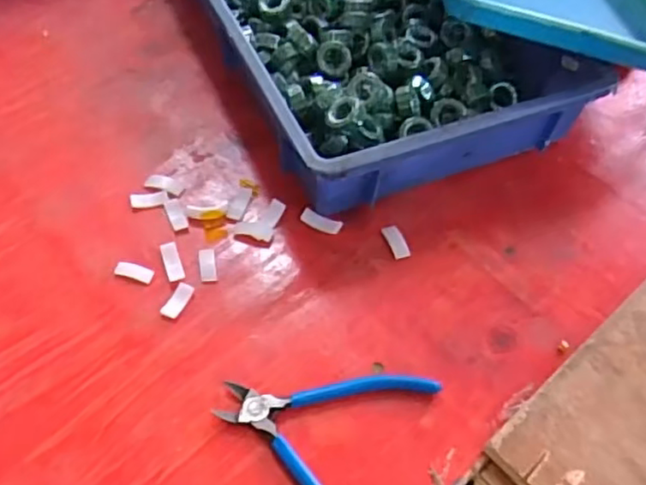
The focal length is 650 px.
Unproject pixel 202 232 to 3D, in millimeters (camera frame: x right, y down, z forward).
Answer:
(-98, -8, 529)

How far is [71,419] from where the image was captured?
1.438 feet

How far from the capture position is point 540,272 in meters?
0.525

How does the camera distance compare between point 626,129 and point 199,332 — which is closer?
point 199,332

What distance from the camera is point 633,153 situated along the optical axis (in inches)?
24.03

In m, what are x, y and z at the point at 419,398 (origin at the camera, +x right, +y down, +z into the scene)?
(0.068, 0.110, 0.458)

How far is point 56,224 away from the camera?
53.4 centimetres

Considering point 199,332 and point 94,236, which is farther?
point 94,236

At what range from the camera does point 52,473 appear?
419 mm

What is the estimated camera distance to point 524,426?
43.3cm

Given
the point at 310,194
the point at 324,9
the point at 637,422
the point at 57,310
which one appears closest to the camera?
the point at 637,422

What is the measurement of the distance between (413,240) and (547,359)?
0.139m

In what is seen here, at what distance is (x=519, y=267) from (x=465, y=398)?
0.416 ft

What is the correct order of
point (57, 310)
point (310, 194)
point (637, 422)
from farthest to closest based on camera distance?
point (310, 194) > point (57, 310) > point (637, 422)

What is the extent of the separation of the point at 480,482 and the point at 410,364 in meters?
0.091

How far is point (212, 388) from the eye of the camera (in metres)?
0.450

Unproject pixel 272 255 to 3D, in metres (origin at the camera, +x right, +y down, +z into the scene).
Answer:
(-0.040, 0.011, 0.522)

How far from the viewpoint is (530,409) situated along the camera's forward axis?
442mm

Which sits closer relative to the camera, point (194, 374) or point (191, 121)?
point (194, 374)

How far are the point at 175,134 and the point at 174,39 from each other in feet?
0.468

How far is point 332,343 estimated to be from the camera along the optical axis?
0.481m

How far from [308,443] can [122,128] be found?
0.341 meters

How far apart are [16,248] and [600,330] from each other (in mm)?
456
